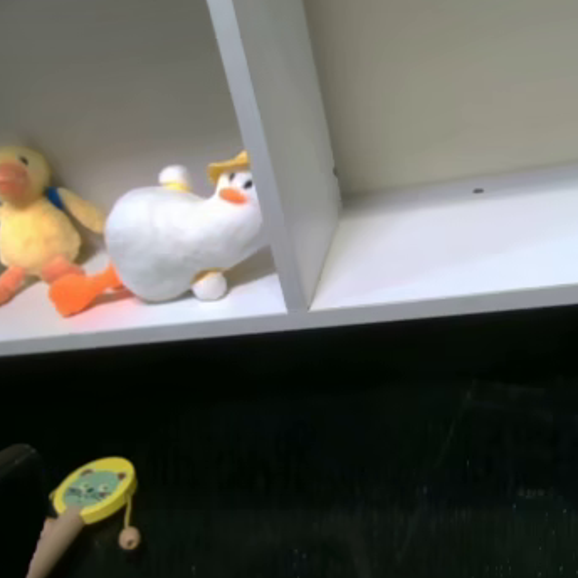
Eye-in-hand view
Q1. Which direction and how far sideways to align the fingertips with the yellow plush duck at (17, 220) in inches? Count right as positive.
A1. -9.7

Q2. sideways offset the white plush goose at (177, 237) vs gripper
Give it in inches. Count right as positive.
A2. -3.8

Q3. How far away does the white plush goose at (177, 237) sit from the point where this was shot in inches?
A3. 13.3

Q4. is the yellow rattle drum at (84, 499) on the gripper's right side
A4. nope

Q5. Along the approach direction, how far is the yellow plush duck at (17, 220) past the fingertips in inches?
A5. 11.8

